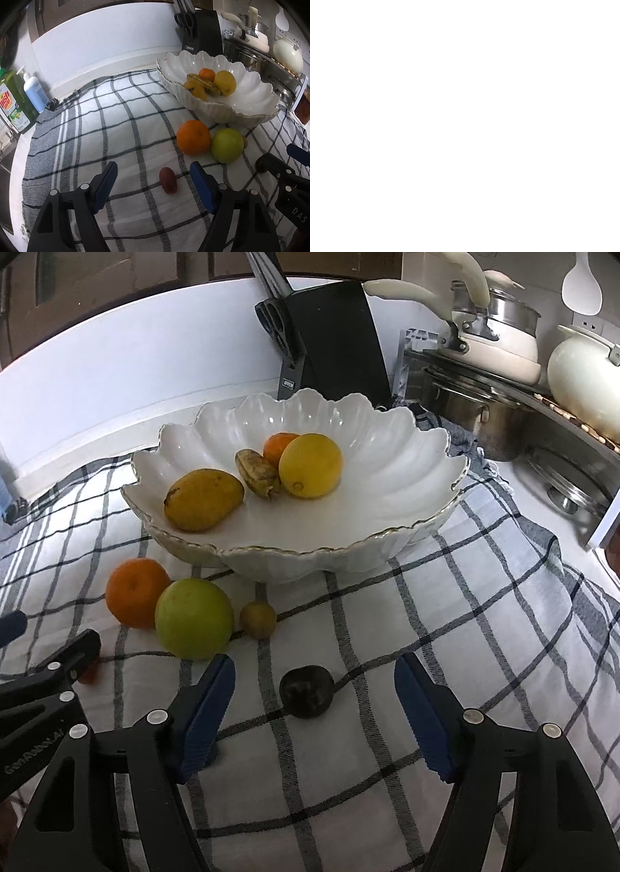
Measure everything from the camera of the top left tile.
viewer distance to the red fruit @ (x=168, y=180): 5.0 in
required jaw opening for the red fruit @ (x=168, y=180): 0.8 in
